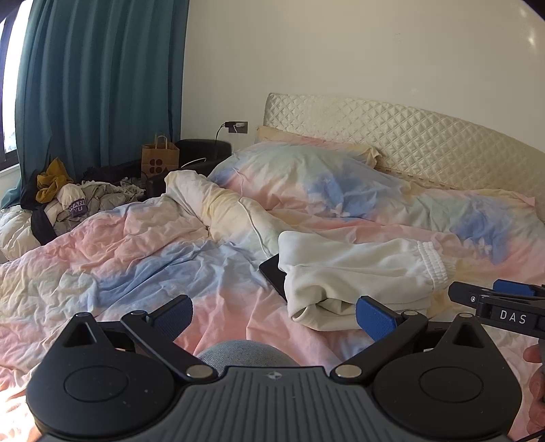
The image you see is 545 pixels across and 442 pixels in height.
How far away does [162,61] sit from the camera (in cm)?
159.6

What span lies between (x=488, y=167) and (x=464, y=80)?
1.591 ft

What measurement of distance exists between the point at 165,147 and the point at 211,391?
1.965 metres

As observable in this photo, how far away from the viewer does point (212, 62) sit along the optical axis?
161.2cm

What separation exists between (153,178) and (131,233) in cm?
72.1

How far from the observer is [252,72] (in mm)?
1493

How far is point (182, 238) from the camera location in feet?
2.477

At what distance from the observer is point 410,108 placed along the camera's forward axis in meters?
1.063

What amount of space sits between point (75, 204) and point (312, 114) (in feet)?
4.719

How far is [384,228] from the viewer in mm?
818

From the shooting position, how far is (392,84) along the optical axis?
1099 millimetres

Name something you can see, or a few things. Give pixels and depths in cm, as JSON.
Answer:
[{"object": "paper bag", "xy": [160, 158], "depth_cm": 167.3}, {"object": "pastel duvet", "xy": [136, 258], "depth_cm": 62.0}, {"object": "dark tablet", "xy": [274, 277], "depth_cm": 59.5}]

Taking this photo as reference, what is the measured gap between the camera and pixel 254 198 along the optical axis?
0.933m

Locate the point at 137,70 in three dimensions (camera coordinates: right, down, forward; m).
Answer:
(-1.096, -1.312, 1.466)

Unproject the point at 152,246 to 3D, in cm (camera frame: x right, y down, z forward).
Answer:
(-36.2, 3.4, 68.1)

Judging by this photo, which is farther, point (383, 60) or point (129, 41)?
point (129, 41)

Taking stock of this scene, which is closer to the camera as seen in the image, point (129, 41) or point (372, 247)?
point (372, 247)

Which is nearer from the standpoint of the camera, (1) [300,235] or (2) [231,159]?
(1) [300,235]
